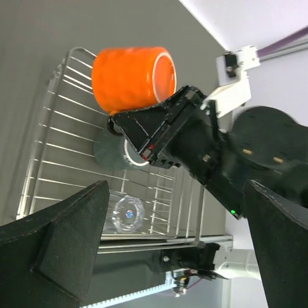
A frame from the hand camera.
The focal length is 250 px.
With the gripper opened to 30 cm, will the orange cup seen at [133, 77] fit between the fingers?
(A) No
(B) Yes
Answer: (B)
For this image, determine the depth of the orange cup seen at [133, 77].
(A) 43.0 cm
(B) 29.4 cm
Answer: (B)
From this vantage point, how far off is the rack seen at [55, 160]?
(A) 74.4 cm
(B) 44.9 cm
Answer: (B)
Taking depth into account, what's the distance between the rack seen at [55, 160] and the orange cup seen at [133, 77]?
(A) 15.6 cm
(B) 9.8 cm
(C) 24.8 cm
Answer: (C)
